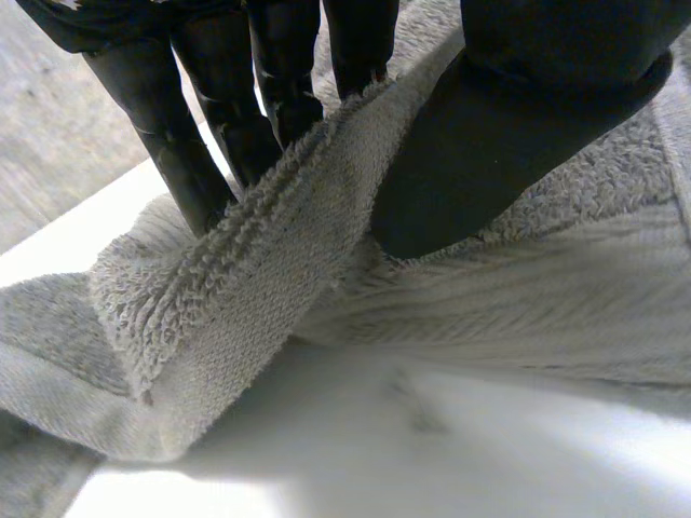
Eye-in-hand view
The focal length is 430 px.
Question: Tell me which of the spot at (19, 254) and the spot at (149, 163) is more distant from the lens.
(A) the spot at (19, 254)
(B) the spot at (149, 163)
Answer: (B)

Question: At what distance from the camera does the spot at (27, 168) appear?
(A) 819 mm
(B) 583 mm
Answer: (B)

Question: How far back from the lens is the spot at (73, 220)?
(A) 886 mm
(B) 575 mm
Answer: (B)

Question: How far back from the lens is the spot at (53, 80)?
(A) 65 mm
(B) 591 mm
(C) 135 mm
(D) 283 mm
Answer: (B)

Question: Distance of the spot at (73, 220) relative to the spot at (53, 80)?
(A) 204 mm
(B) 387 mm
Answer: (A)

Question: How far away does the spot at (18, 171) sit from the point where this was shot?
(A) 284 mm
(B) 576 mm
Answer: (B)

Question: Estimate how far the spot at (149, 163) lies from the spot at (27, 168) in the physical scene.
(A) 158 mm
(B) 102 mm
(C) 244 mm
Answer: (A)

Question: Measure the straight-line distance from the spot at (75, 171) to the spot at (19, 254).
(A) 84 mm
(B) 150 mm
Answer: (B)

